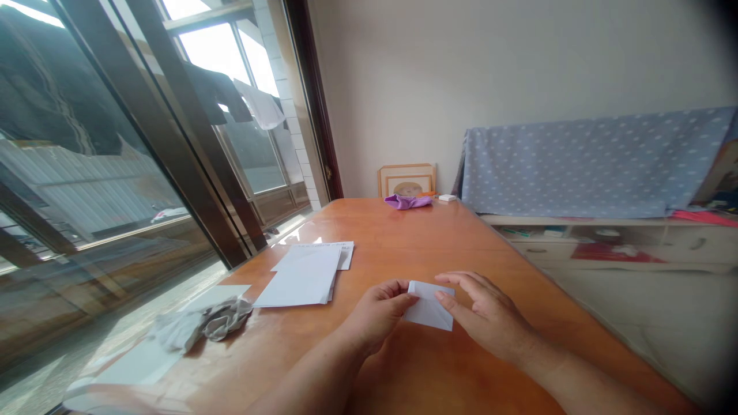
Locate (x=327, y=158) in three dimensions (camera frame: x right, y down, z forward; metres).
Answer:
(-0.316, -0.533, 1.348)

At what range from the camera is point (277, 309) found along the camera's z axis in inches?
14.80

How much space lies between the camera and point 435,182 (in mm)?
1590

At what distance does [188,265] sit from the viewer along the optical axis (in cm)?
197.2

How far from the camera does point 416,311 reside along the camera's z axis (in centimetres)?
28.9

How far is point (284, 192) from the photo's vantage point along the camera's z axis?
325.7 centimetres

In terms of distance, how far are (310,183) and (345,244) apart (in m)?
1.127

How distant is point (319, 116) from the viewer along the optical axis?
48.09 inches

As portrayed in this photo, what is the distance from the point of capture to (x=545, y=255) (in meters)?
1.303

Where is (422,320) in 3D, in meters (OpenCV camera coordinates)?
(0.079, 0.221, 0.284)

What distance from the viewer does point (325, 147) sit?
1.303 m

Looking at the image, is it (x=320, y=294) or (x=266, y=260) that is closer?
(x=320, y=294)

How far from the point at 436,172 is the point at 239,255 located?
1.512 metres

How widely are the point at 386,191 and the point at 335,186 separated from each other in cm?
46.2

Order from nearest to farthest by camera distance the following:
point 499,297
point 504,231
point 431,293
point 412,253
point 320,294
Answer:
point 499,297, point 431,293, point 320,294, point 412,253, point 504,231

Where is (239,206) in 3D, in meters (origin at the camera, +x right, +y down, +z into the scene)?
(-0.474, -0.029, 0.664)

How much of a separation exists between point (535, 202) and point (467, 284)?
152.1 cm

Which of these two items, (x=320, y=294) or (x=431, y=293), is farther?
(x=320, y=294)

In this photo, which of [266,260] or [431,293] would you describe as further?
[266,260]

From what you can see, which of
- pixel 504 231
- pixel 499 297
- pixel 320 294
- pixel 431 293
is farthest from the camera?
pixel 504 231

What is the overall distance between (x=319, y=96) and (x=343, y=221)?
1.088 metres

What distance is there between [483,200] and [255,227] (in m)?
1.452

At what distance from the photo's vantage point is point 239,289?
444mm
